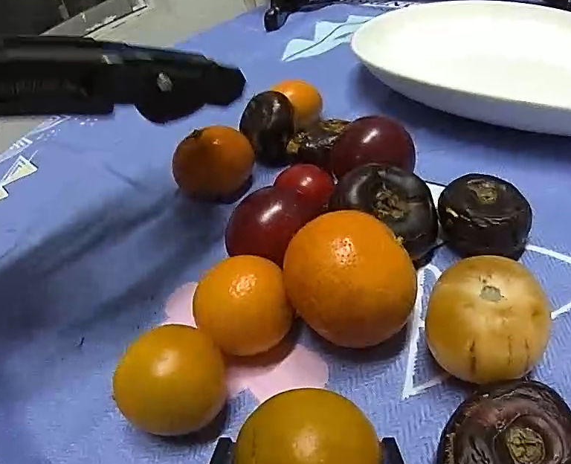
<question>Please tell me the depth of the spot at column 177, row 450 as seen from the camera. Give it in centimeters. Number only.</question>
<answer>13.7</answer>
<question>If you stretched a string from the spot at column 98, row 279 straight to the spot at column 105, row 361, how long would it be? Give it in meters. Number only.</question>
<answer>0.058</answer>
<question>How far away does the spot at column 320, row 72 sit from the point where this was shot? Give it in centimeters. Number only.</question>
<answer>37.5</answer>
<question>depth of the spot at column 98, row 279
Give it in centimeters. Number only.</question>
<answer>22.3</answer>
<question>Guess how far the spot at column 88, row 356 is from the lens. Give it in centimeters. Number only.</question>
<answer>18.2</answer>
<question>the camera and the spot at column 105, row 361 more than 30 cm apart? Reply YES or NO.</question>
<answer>NO</answer>
